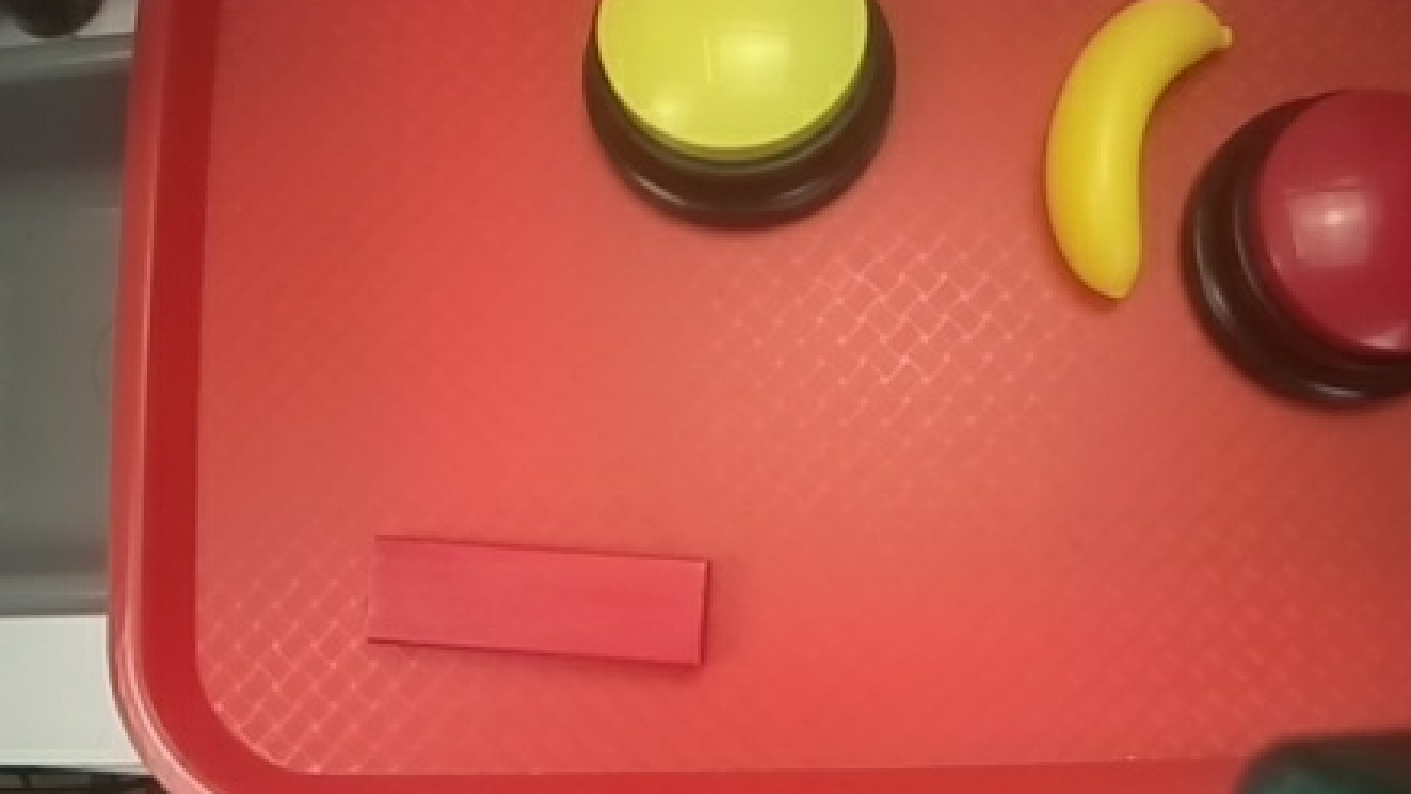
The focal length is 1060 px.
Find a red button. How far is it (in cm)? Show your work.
Pixel: (1361, 232)
Endpoints: (1379, 94), (1379, 363)
Span in pixels = 363 - 94 = 269 px
Physical span ~ 7.0 cm
Distance = focal length * physical span / span in pixels = 1060 * 7.0 / 269 = 27.6 cm
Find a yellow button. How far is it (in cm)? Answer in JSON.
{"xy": [737, 36], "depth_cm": 26.6}
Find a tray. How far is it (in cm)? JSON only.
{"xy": [212, 715], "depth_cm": 28.7}
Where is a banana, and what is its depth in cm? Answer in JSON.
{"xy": [1111, 148], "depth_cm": 27.8}
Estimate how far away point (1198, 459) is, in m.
0.295
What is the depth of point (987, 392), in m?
0.296
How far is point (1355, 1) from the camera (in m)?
0.306
